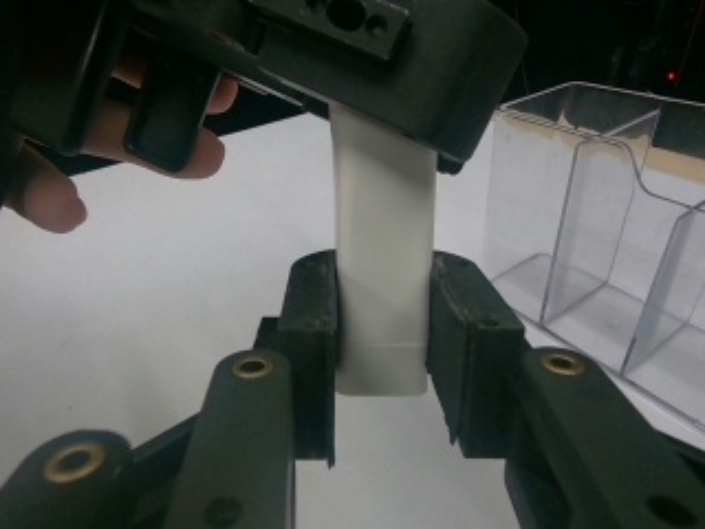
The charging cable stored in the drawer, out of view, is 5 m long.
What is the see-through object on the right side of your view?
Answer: A clear plastic divided container
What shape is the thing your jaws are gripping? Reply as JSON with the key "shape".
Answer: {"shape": "rectangular block"}
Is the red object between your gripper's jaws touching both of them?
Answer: It's white, not red, and yes, both jaws touch it.
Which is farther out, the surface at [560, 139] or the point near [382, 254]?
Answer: The surface at [560, 139].
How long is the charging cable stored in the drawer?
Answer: 5 m
